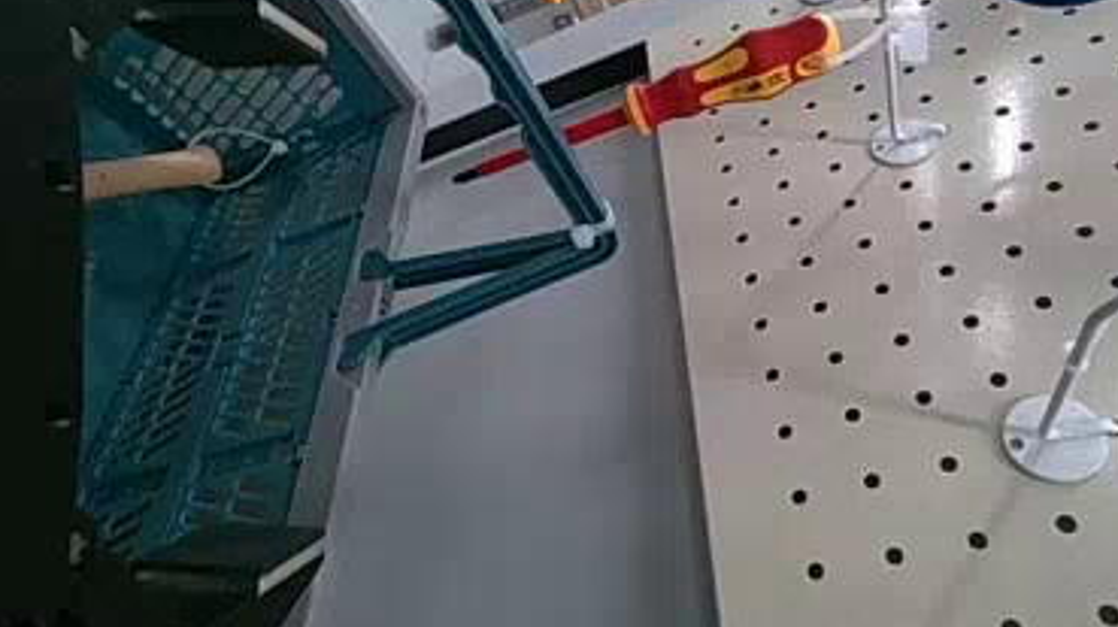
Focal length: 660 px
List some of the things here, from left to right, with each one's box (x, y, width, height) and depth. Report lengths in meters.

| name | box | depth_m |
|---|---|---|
| teal plastic crate | [82, 27, 315, 530] | 0.318 |
| orange handled tool | [454, 12, 388, 170] | 0.288 |

